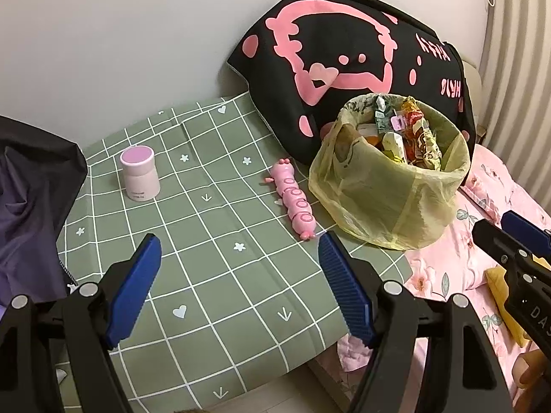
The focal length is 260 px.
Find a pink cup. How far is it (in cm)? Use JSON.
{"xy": [141, 180], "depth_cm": 34.4}
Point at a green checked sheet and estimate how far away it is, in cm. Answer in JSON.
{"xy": [240, 306], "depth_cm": 24.2}
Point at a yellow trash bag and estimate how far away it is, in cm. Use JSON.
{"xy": [392, 205], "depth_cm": 28.2}
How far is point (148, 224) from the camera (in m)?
0.327
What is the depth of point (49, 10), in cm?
26.6
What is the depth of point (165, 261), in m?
0.282
